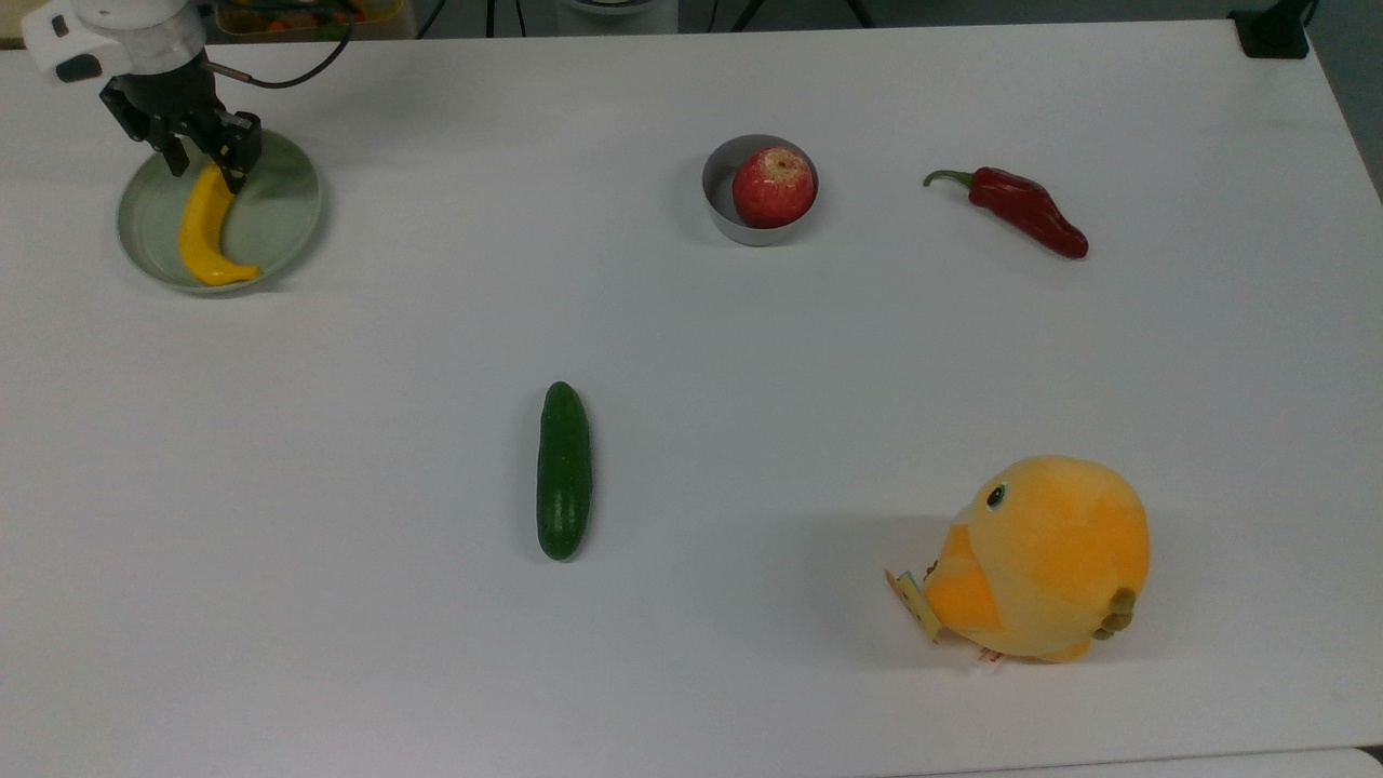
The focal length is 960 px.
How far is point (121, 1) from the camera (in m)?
0.721
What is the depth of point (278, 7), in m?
0.743
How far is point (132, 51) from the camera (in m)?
0.757
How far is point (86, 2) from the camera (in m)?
0.724
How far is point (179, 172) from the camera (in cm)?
94.9
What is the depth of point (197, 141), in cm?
88.1
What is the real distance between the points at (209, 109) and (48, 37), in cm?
12.9
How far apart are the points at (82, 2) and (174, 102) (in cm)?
10.6
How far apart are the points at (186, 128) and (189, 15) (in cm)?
12.8
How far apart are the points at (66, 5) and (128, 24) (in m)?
0.067
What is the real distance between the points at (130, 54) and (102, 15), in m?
0.036
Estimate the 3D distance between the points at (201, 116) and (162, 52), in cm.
9.3
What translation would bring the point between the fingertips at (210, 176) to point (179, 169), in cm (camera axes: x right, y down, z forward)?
-2.5, -0.5, -0.9
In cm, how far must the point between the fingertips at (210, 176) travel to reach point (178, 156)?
3.2
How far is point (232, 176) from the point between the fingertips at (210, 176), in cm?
4.0
